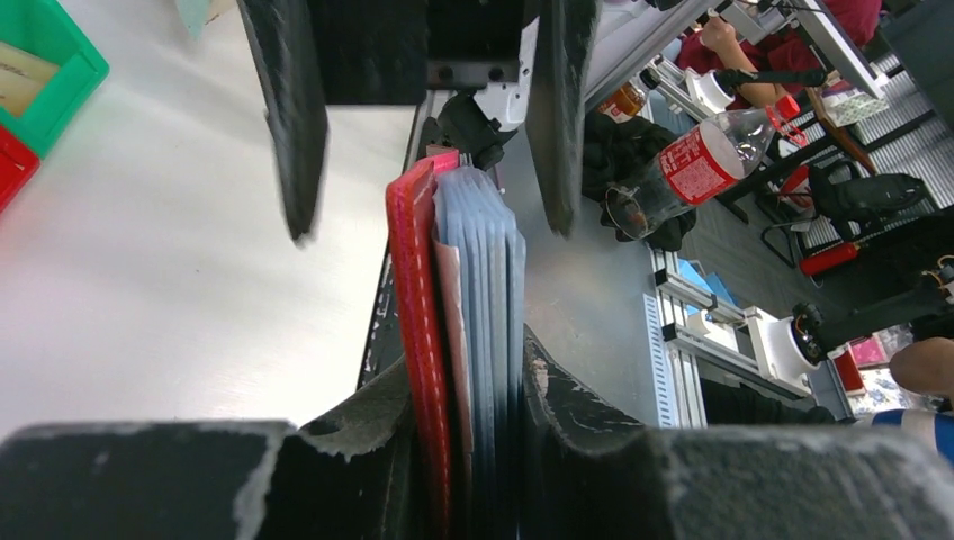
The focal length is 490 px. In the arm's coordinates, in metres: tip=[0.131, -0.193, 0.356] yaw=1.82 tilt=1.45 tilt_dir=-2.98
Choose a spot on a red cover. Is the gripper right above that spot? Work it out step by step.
Red cover: at (412, 190)
Spot straight below the gripper: (257, 477)
Gap right in the image: about -0.048 m (measured parallel to the ground, though from here the point appears right of the landing spot)
Gap up in the image: about -0.007 m (measured parallel to the ground, though from here the point appears above the landing spot)
Image right, in the arm's axes = (cos(yaw), sin(yaw)) = (cos(1.82), sin(1.82)) = (-0.247, 0.969)
Image up, in the arm's axes = (-sin(yaw), cos(yaw)) = (-0.969, -0.247)
Move = gap right * image right + gap up * image up = -0.048 * (-0.247, 0.969) + (-0.007) * (-0.969, -0.247) = (0.019, -0.045) m
Goal = tip + move = (0.131, -0.193) + (0.019, -0.045) = (0.150, -0.238) m
Distance to move = sqrt(0.019^2 + (-0.045)^2) = 0.049 m
Lined up (within 0.02 m)? 0.049 >= 0.02, so no
